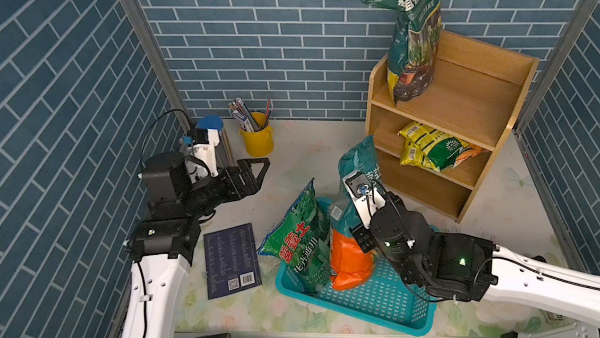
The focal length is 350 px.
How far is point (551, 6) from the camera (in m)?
0.944
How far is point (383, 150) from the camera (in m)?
0.952
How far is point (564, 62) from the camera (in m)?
1.039
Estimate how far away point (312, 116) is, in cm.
124.9
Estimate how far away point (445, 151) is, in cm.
88.7
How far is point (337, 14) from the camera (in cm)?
95.2
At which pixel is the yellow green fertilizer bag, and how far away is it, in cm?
(420, 145), 89.1 cm
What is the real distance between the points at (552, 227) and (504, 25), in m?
0.585
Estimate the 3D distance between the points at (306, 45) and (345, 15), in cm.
14.8
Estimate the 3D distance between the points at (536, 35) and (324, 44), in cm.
61.3
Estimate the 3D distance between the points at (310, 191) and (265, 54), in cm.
48.9
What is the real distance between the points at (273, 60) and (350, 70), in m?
0.240
